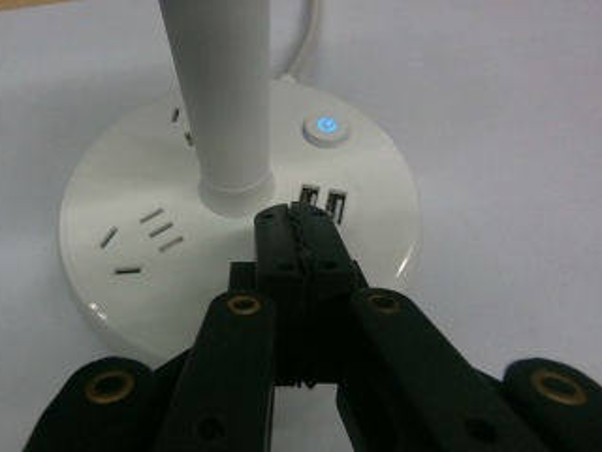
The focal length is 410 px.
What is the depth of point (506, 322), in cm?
13.4
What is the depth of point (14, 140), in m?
0.195
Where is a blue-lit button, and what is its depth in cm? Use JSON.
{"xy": [326, 127], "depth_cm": 14.4}
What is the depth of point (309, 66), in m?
0.215
